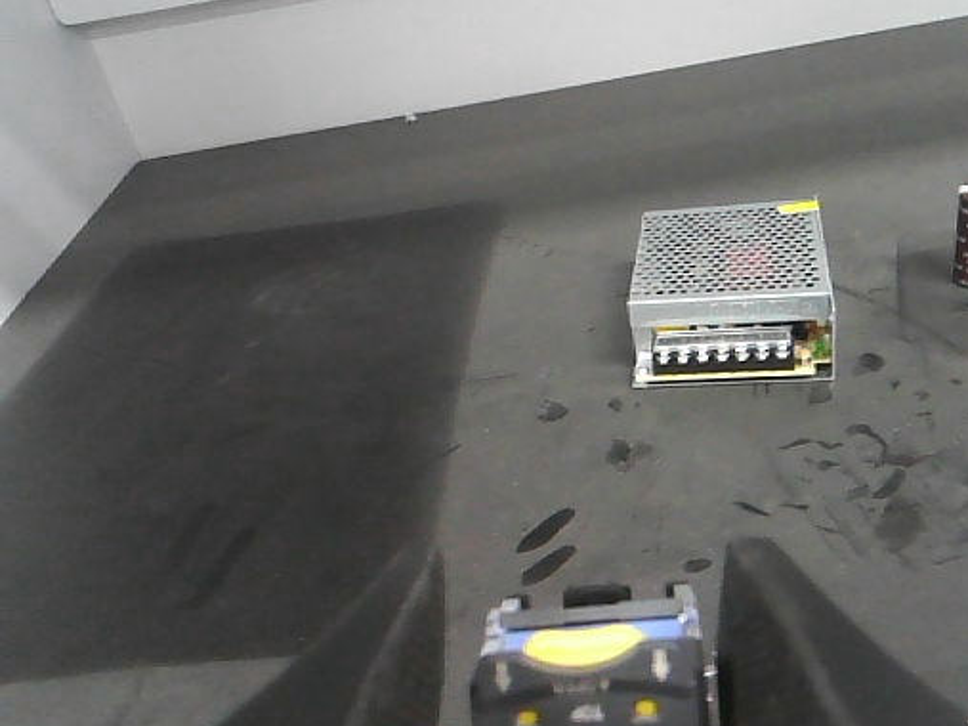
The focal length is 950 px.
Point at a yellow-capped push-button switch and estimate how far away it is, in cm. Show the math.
Pixel: (575, 648)
Edge pixels: (524, 652), (640, 642)
Size in the image = √((640 − 524)² + (652 − 642)²) = 116 px
Physical size ≈ 1.3 cm
Distance from the camera = focal length × physical size / size in the image = 950 × 1.3 / 116 = 10.6 cm
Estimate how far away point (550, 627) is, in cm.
11.2
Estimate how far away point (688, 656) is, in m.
0.11
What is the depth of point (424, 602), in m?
0.10
